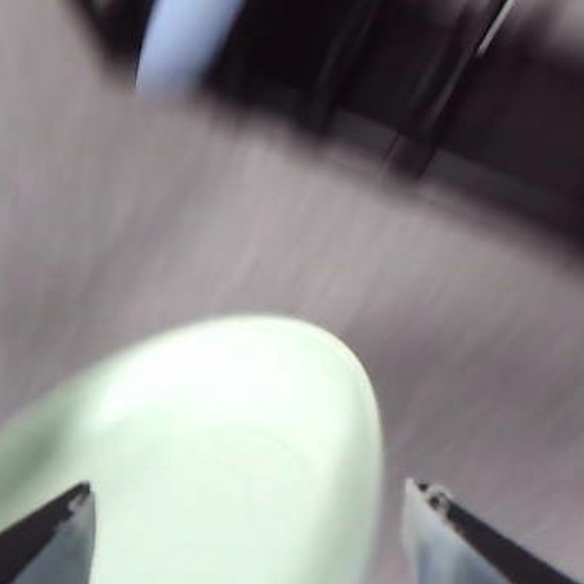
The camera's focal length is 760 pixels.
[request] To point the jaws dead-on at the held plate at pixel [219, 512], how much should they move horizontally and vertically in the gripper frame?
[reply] It's 0.02m left and 0.08m down.
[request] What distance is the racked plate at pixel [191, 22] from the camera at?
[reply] About 0.33m.
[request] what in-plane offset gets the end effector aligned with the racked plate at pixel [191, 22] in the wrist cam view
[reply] Translate 0.03m left and 0.09m up.
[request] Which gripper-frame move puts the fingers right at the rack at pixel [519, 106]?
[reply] Roughly 0.14m right, 0.05m up and 0.35m forward.
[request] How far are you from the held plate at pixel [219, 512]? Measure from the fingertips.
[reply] 0.16m in a straight line.
